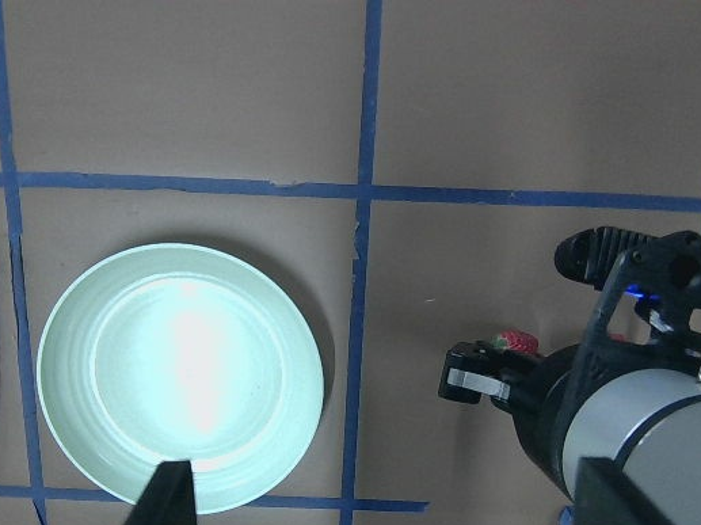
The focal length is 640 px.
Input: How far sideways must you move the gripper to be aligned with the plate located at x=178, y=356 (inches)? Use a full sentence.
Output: Measured left/right from the fingertips, the plate located at x=178, y=356 sits 5.2 in left.
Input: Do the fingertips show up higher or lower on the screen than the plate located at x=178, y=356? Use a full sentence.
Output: The fingertips are lower in the shot.
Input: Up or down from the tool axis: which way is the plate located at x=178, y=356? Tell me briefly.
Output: Move down.
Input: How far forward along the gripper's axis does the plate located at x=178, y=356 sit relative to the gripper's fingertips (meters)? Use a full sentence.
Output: Moving straight along its axis, the tool tip reaches the level of the plate located at x=178, y=356 after 0.286 m.
